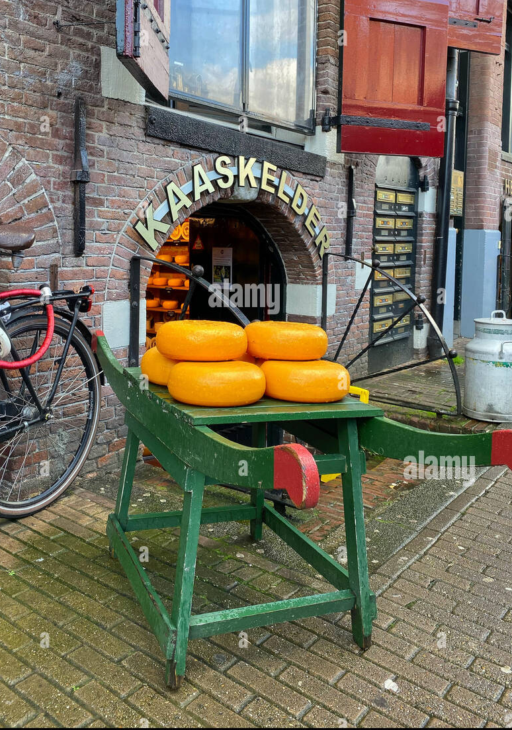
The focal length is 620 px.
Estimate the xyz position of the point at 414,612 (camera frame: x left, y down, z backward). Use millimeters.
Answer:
(-688, 1072, -2794)

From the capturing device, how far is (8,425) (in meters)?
3.37

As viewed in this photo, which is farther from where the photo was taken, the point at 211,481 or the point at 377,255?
the point at 377,255

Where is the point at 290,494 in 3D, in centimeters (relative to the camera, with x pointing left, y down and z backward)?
(-10, 37, -181)

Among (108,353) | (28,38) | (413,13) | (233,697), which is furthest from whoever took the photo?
(413,13)

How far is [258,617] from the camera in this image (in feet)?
7.51

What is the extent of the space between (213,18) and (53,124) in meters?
2.37

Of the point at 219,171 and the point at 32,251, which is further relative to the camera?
the point at 219,171

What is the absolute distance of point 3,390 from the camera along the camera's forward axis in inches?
150

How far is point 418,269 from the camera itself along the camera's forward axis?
9072 millimetres

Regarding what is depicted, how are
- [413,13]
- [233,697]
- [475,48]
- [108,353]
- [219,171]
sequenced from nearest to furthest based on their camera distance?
1. [233,697]
2. [108,353]
3. [219,171]
4. [413,13]
5. [475,48]

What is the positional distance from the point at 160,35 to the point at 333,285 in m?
3.66

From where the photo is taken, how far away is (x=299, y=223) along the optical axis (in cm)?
634

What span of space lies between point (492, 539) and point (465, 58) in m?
9.36

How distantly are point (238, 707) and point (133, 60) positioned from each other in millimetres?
3128

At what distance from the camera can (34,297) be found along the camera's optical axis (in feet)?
11.6

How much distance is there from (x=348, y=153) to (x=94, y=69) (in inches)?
141

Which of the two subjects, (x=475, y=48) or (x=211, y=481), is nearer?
(x=211, y=481)

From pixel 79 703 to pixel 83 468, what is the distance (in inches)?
91.3

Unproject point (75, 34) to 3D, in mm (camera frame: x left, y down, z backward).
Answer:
(1174, -2147, -3903)

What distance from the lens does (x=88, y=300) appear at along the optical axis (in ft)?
12.5

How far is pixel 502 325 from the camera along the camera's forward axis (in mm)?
5907

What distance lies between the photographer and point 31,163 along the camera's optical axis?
148 inches
